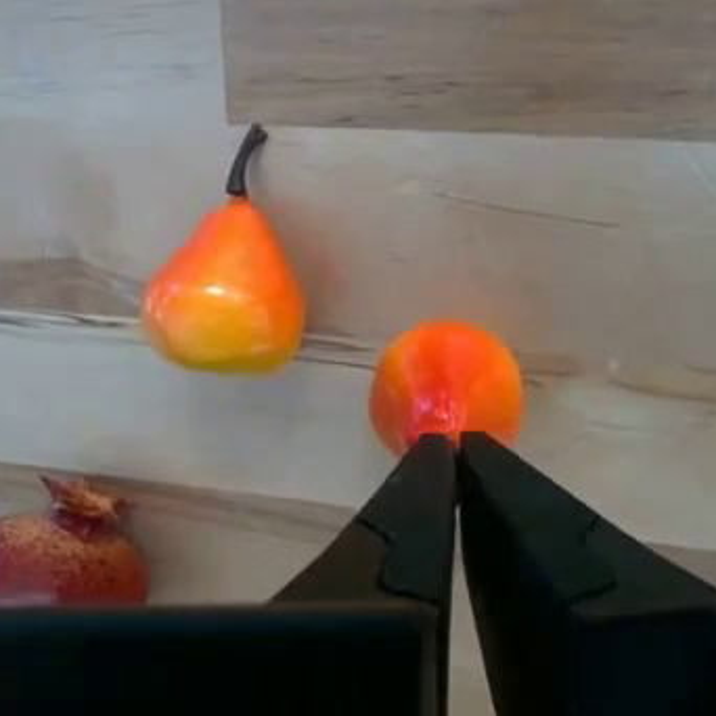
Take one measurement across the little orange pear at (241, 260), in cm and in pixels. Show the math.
Real span ≈ 2.5 cm
Opposite edges: (195, 230), (305, 303)
Apparent span = √((305 − 195)² + (303 − 230)²) = 132 px
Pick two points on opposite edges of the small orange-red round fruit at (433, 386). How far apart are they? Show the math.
Real span ≈ 2.9 cm
Opposite edges: (371, 392), (519, 378)
Apparent span = √((519 − 371)² + (392 − 378)²) = 149 px
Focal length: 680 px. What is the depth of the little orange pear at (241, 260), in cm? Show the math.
Depth = focal length × real span / apparent span = 680 × 2.5 / 132 = 12.9 cm
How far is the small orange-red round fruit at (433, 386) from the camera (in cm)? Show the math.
Depth = focal length × real span / apparent span = 680 × 2.9 / 149 = 13.2 cm
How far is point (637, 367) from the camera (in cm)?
14.1
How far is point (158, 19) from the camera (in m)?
0.134
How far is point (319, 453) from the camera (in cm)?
16.2
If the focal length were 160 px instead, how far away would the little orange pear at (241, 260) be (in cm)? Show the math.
Depth = focal length × real span / apparent span = 160 × 2.5 / 132 = 3.0 cm
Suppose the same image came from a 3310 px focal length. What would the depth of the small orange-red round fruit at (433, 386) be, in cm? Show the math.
Depth = focal length × real span / apparent span = 3310 × 2.9 / 149 = 64.4 cm
